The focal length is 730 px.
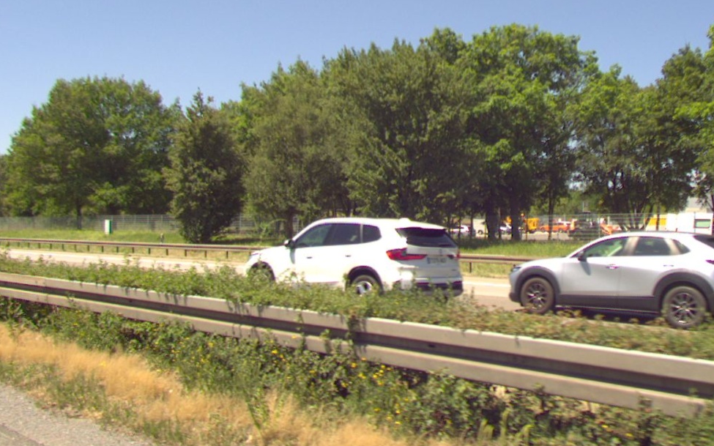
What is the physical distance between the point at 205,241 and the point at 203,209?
6.84 ft

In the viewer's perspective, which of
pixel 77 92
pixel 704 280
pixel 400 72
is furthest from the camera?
pixel 77 92

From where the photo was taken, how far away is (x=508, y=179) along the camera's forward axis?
4386cm

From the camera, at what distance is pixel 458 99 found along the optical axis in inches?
1340

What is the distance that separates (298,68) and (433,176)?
96.3 feet

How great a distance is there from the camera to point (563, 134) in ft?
174

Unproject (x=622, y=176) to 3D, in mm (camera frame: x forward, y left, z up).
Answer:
(53926, -20204, 3420)

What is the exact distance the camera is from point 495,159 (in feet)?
132

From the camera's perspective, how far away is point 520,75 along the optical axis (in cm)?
4228

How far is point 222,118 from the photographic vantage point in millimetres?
47572

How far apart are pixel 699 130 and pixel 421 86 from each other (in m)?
19.5

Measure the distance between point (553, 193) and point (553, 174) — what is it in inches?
238

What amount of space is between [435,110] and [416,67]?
8.49 feet

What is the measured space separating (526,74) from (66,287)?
3935cm

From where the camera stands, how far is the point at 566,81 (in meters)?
42.6

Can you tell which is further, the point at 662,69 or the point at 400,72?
the point at 662,69

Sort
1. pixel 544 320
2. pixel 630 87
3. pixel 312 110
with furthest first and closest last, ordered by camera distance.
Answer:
pixel 630 87
pixel 312 110
pixel 544 320

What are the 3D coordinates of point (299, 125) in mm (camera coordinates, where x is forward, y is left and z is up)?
(39595, 3025, 5077)

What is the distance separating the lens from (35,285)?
8969mm

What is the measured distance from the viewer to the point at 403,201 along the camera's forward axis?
34879 mm

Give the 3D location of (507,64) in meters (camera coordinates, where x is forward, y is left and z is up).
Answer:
(43.18, -9.08, 9.27)

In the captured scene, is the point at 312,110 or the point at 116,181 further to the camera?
the point at 116,181
